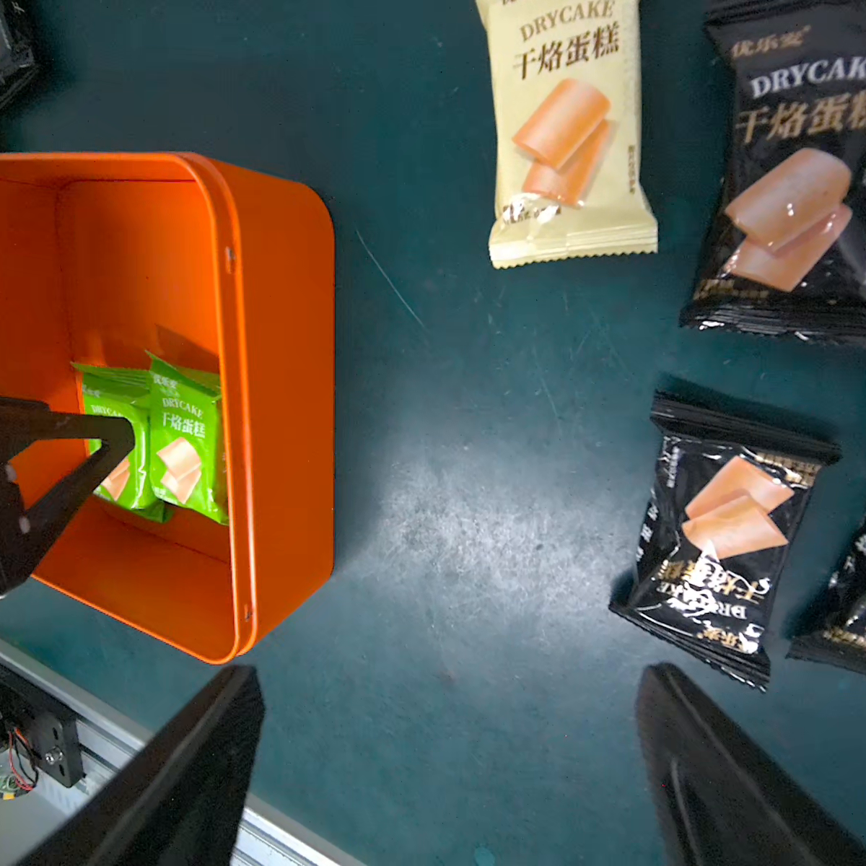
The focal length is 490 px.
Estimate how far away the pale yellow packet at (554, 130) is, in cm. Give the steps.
True span ≈ 4.4 cm
Edge pixels: (497, 133), (640, 127)
Span in pixels = sqrt((640 - 497)^2 + (133 - 127)^2) = 143 px
Distance from the camera = focal length * true span / span in pixels = 490 * 4.4 / 143 = 15.1 cm
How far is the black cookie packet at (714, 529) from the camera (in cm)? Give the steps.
True span ≈ 7.8 cm
Edge pixels: (678, 645), (749, 420)
Span in pixels = sqrt((749 - 678)^2 + (645 - 420)^2) = 236 px
Distance from the camera = focal length * true span / span in pixels = 490 * 7.8 / 236 = 16.2 cm
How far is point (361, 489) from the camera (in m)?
0.23
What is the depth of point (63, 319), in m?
0.28
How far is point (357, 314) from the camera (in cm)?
21.3
